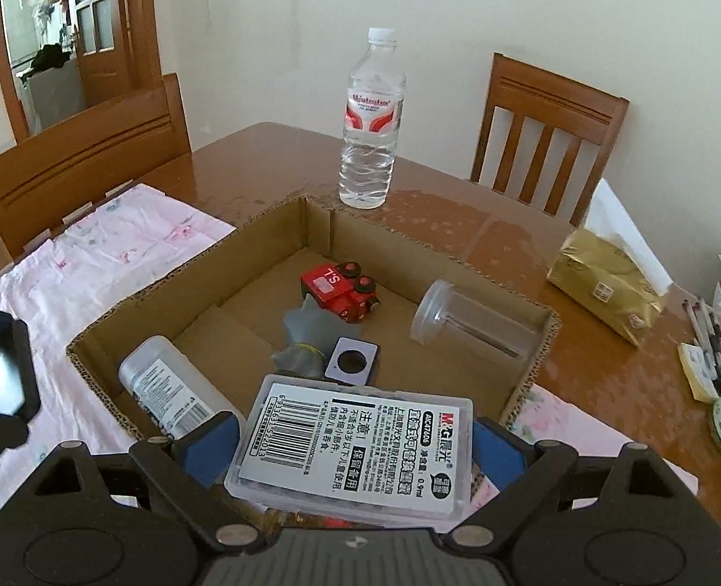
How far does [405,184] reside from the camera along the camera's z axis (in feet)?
1.779

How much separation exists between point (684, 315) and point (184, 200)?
0.681 meters

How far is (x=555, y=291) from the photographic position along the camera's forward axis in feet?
1.324

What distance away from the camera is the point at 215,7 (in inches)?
51.16

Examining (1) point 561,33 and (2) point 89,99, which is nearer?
(1) point 561,33

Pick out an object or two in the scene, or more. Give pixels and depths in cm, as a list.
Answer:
- single cardboard box (101, 343): 23.8 cm

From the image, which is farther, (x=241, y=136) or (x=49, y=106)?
(x=49, y=106)

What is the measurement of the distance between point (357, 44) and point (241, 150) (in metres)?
0.817

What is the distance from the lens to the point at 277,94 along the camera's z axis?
1.432m

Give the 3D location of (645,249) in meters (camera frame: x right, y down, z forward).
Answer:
(0.258, -0.045, 0.295)

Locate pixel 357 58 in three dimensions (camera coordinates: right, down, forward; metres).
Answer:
(-0.008, -0.788, 1.173)

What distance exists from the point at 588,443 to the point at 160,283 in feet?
1.170

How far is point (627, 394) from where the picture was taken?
1.009 ft

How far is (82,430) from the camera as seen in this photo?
0.247m

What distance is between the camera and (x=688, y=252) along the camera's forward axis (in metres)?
0.900

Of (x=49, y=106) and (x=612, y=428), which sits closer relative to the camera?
(x=612, y=428)

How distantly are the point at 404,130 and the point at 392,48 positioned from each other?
3.044 feet

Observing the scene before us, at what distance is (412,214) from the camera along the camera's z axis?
0.486m
